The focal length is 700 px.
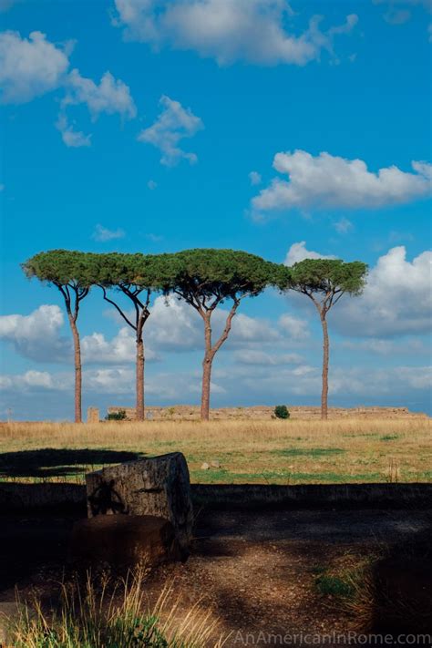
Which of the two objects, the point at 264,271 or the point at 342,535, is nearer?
the point at 342,535

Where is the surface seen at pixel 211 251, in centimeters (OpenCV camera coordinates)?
(-28, -496, 4797)

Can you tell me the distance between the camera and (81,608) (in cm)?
534

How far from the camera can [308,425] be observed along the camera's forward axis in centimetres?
3281

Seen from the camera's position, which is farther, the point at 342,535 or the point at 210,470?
the point at 210,470

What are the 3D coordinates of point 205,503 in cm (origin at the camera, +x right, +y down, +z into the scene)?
(-16, 281, 1102)

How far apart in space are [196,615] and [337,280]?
4380 centimetres

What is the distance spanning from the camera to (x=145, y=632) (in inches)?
203

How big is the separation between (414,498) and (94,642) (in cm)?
739

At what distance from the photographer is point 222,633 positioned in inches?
227

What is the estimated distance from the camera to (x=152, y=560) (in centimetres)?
753

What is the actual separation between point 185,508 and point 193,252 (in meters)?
40.2

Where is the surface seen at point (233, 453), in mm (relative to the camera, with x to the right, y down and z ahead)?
(605, 4404, 23984)

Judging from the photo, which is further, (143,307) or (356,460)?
(143,307)

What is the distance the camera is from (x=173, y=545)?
7.75m

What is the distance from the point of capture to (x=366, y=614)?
6352mm

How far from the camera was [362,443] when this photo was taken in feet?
90.1

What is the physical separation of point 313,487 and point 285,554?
489 cm

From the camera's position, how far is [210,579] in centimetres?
719

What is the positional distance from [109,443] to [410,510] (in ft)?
67.9

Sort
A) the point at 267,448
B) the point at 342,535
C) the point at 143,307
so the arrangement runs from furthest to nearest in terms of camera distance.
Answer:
the point at 143,307, the point at 267,448, the point at 342,535

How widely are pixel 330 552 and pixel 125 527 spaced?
230 centimetres

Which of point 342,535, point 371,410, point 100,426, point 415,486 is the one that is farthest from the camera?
point 371,410
